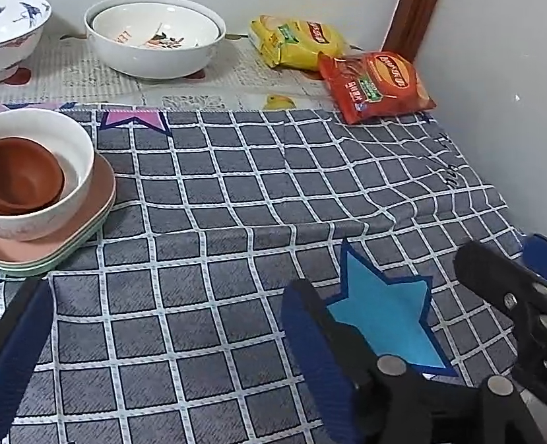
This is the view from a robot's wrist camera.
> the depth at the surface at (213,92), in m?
Looks like 0.50 m.
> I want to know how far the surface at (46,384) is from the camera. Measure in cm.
Roughly 23 cm.
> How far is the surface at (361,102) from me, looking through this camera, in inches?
Depth: 21 in.
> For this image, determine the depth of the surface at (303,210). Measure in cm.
The depth is 42 cm.
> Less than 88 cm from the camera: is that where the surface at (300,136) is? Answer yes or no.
Yes
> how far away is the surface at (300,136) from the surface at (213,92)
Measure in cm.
Somewhere around 13 cm.
